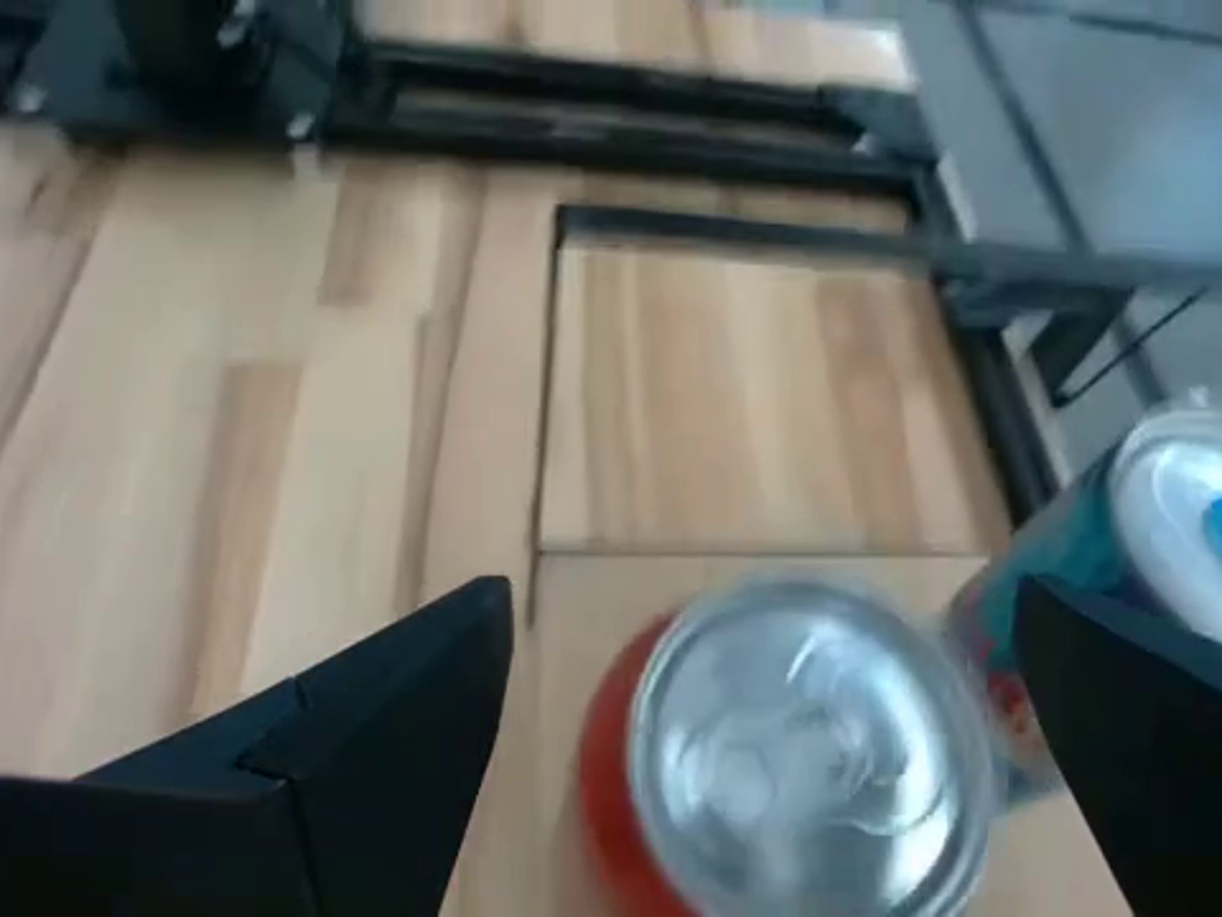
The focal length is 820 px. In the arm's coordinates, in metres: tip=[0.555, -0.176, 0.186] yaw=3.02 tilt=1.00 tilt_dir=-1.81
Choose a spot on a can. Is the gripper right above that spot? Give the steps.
Can: pixel (790, 790)
Spot straight below the gripper: (744, 653)
Error right in the image: about 0.006 m
Error up in the image: about -0.019 m
Image right, in the arm's axes = (cos(yaw), sin(yaw)) = (cos(3.02), sin(3.02)) = (-0.993, 0.121)
Image up, in the arm's axes = (-sin(yaw), cos(yaw)) = (-0.121, -0.993)
Move = error right * image right + error up * image up = 0.006 * (-0.993, 0.121) + (-0.019) * (-0.121, -0.993) = (-0.004, 0.020) m
Goal = tip + move = (0.555, -0.176) + (-0.004, 0.020) = (0.551, -0.156) m
Length of the move = sqrt((-0.004)^2 + 0.020^2) = 0.02040 m
Lined up (within 0.02 m)? 0.02040 >= 0.02, so no
